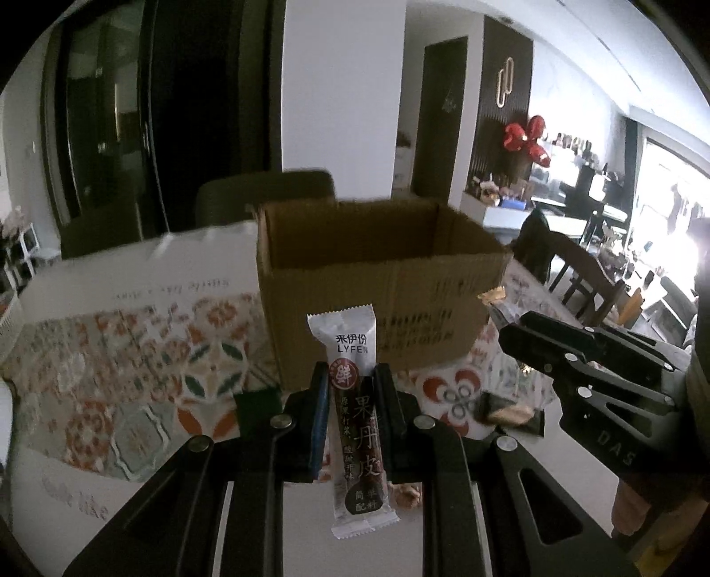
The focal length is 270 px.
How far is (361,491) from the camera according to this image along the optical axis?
86 mm

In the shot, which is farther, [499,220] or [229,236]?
[499,220]

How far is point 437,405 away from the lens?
0.878ft

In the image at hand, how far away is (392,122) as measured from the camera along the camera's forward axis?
1.18 m

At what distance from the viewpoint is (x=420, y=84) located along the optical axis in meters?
2.52

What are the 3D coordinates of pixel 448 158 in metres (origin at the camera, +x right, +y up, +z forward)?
(1.026, 1.529, 2.491)

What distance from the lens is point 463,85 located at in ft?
6.21

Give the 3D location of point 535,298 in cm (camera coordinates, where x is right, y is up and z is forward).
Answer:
(34.4, 0.7, 42.9)

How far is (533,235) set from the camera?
632 millimetres

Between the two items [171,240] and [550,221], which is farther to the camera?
[550,221]

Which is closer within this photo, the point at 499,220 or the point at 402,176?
the point at 499,220

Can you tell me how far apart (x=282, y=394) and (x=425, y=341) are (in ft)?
0.52

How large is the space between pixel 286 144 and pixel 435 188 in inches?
86.80

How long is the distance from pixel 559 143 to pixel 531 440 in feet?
11.14

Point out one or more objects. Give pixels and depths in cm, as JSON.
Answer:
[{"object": "open cardboard box", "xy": [382, 284], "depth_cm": 20.6}]

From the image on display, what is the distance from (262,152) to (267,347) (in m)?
1.29

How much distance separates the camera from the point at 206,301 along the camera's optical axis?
0.38 meters

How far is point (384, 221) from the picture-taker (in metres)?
0.33
